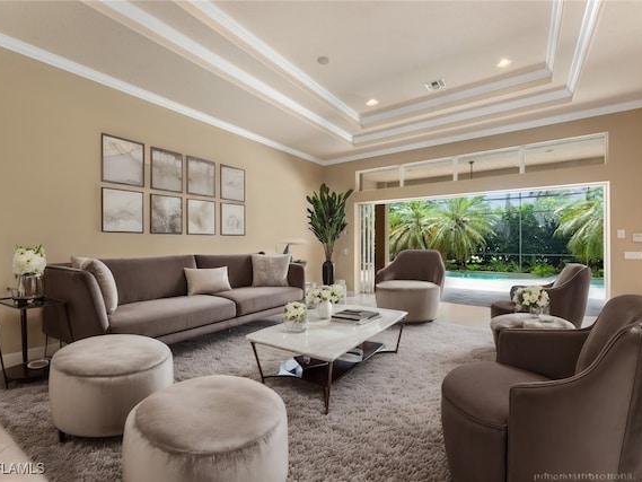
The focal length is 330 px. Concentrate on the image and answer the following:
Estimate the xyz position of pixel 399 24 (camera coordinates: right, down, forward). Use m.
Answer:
(0.76, -2.07, 3.12)

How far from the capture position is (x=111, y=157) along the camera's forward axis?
12.3 feet

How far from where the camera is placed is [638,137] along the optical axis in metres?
4.10

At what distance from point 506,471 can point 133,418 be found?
1449mm

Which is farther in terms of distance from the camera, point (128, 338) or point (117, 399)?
point (128, 338)

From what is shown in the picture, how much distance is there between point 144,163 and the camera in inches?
159

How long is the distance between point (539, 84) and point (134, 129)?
4.99 metres

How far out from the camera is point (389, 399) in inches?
87.3

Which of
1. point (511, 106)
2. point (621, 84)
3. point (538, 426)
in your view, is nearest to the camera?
point (538, 426)

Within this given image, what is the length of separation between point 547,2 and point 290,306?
11.2ft

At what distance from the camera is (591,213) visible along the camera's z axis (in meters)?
8.28

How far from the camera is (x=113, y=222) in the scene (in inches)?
148

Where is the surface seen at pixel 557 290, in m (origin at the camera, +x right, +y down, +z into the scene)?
(2.44, 0.51, 3.31)

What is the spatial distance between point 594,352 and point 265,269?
3740 mm

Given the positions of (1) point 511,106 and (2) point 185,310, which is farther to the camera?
(1) point 511,106

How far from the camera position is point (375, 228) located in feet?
25.2

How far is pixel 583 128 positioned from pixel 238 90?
15.3ft

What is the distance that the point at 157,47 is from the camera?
309cm

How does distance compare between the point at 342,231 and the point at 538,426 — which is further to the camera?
the point at 342,231

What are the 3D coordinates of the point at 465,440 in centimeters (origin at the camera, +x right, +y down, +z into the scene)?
(58, 81, 131)

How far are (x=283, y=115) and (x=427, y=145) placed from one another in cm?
267

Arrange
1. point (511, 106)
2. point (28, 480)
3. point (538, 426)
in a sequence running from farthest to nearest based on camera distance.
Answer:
point (511, 106) > point (28, 480) > point (538, 426)

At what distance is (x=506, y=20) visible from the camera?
3037 millimetres
